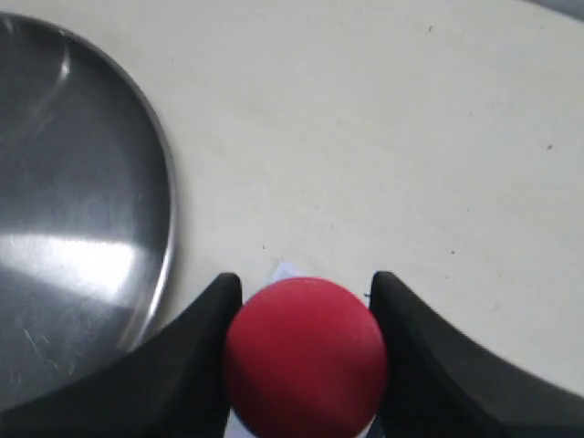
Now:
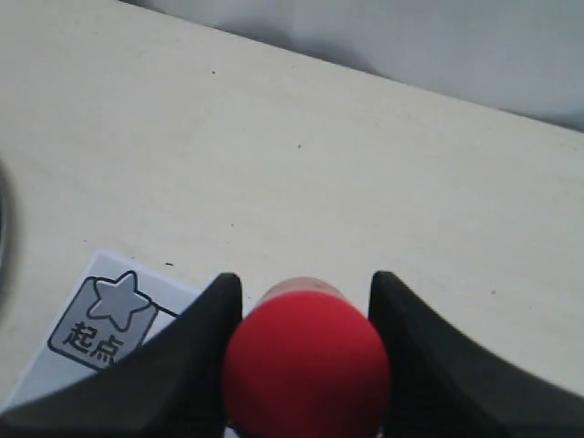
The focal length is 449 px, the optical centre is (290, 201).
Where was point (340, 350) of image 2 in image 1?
moved
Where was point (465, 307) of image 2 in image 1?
out of view
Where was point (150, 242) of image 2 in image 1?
[343, 260]
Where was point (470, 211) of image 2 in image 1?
out of view
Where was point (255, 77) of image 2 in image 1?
[485, 48]
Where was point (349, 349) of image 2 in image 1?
moved
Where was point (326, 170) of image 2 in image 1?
out of view
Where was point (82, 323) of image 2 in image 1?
hidden
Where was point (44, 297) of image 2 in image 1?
hidden
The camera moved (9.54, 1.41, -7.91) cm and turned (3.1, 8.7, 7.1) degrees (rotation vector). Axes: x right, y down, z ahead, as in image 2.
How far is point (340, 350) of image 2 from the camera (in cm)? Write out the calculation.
Match in image 1: it moved, so can't triangulate
Depth by eye ≈ 8.7 cm
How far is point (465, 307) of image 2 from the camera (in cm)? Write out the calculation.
Match in image 1: out of view, so can't triangulate
Depth by eye ≈ 31.9 cm
